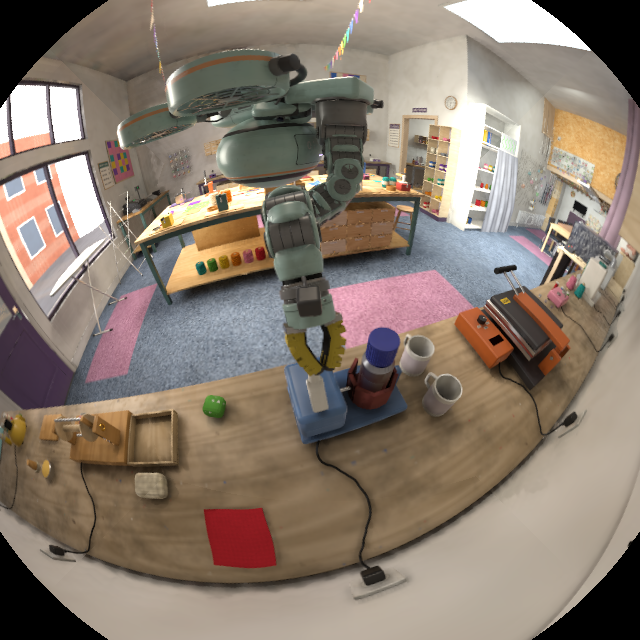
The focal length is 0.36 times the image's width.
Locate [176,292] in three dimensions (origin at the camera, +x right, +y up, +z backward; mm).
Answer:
(-1729, 331, -2403)

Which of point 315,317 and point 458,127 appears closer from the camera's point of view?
point 315,317

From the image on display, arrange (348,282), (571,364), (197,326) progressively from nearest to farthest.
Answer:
(571,364)
(197,326)
(348,282)

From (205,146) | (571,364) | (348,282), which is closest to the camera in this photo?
(571,364)

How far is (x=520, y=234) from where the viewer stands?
12.850 ft

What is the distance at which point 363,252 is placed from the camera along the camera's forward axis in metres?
2.845

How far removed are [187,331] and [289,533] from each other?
6.644 feet

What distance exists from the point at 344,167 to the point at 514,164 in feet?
16.707

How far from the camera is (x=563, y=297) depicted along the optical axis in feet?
2.591

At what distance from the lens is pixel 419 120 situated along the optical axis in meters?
4.224

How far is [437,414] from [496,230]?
5177 mm

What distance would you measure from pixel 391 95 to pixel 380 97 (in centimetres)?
28.7

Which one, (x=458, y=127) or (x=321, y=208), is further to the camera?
(x=458, y=127)

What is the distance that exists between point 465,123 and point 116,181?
6237mm

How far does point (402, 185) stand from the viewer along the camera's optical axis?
2.101 m

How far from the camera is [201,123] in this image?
10.524ft

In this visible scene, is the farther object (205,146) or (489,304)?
(205,146)

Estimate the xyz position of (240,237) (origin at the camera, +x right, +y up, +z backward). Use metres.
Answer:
(-1.074, 1.114, -2.862)

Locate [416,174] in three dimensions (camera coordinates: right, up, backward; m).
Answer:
(2.830, 4.267, -5.437)

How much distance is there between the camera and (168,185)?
12.768ft

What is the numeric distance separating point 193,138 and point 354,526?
237.52 inches

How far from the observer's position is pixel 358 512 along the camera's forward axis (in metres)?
0.378

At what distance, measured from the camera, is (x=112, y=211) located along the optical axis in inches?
98.74
